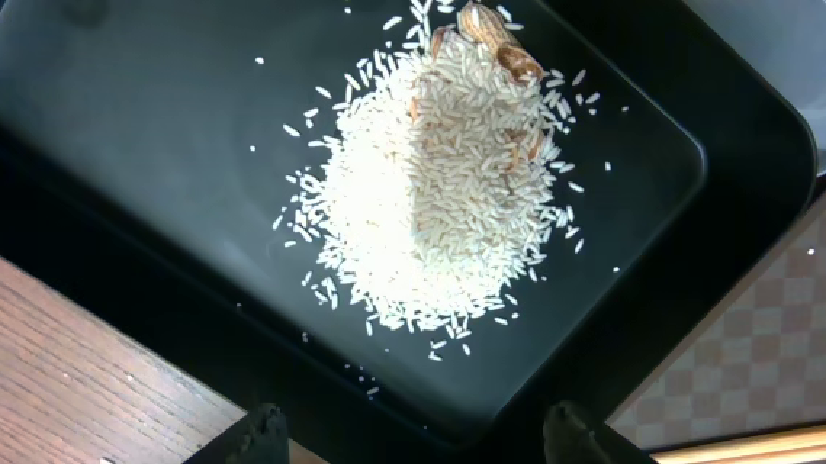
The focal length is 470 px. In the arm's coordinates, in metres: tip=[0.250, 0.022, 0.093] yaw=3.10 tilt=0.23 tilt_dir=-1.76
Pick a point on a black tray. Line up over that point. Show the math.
Black tray: pixel (121, 100)
Going straight down, the gripper lands at: (401, 289)
Gap right in the image ~ -0.107 m
Gap up in the image ~ 0.073 m
Image right, in the arm's axes = (cos(yaw), sin(yaw)) = (cos(3.10), sin(3.10)) = (-0.999, 0.042)
Image up, in the arm's axes = (-sin(yaw), cos(yaw)) = (-0.042, -0.999)
Move = gap right * image right + gap up * image up = -0.107 * (-0.999, 0.042) + 0.073 * (-0.042, -0.999) = (0.104, -0.077) m
New position = tip + move = (0.250, 0.022) + (0.104, -0.077) = (0.354, -0.055) m
Distance to move = sqrt(0.104**2 + (-0.077)**2) = 0.129 m
Lined up before the move (within 0.02 m)? 0.129 >= 0.02, so no
